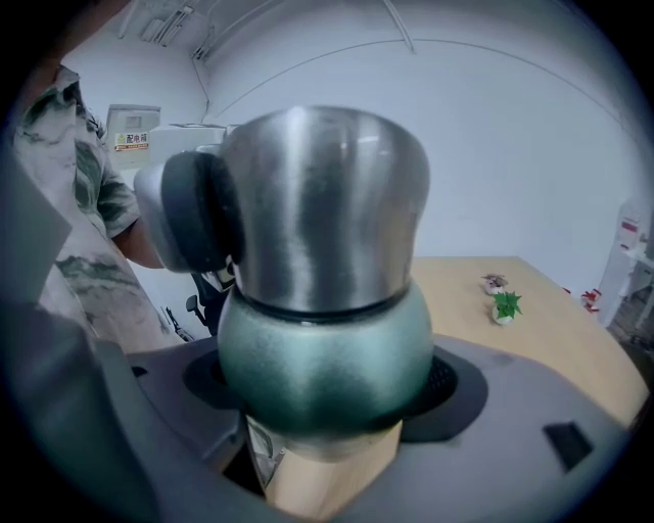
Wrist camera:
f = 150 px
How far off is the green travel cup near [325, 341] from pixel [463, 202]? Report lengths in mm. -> 998 millimetres
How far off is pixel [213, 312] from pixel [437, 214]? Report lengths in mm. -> 1742 millimetres
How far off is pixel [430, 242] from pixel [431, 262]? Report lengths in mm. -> 121 millimetres
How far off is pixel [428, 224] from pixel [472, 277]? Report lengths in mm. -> 366 millimetres
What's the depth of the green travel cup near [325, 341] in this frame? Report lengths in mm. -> 59 millimetres
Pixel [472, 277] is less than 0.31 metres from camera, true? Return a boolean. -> false
